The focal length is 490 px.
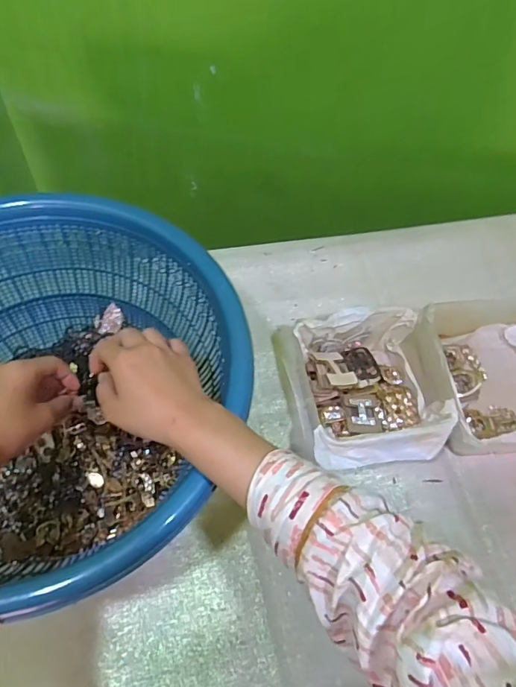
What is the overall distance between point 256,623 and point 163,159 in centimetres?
105.0

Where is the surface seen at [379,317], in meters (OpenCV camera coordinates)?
(0.156, -0.034, 0.626)

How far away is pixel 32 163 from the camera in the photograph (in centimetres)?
122.5

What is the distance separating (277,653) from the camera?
48.5cm

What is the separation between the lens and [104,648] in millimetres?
471

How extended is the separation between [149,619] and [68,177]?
110.6 centimetres

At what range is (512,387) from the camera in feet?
2.206

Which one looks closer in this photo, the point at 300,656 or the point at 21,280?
the point at 300,656

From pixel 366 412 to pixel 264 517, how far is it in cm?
28.7

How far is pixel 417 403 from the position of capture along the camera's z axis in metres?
0.609

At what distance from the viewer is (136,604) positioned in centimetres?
49.4

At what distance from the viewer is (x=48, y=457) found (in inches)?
20.51

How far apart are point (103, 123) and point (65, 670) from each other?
3.577 ft

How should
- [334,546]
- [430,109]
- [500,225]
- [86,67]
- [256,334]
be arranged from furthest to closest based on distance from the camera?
[430,109] → [86,67] → [500,225] → [256,334] → [334,546]

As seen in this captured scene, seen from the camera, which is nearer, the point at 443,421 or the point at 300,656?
the point at 300,656

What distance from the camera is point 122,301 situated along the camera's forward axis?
0.596m

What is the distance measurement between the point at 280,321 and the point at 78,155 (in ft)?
2.733

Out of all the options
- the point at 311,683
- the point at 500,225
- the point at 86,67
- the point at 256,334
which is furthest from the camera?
the point at 86,67

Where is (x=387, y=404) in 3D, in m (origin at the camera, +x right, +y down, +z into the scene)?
(0.159, 0.075, 0.601)

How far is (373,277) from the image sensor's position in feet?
2.457

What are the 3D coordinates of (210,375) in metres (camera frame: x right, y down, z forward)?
(-0.049, 0.033, 0.511)

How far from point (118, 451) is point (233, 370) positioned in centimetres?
19.7

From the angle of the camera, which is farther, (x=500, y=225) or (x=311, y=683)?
(x=500, y=225)
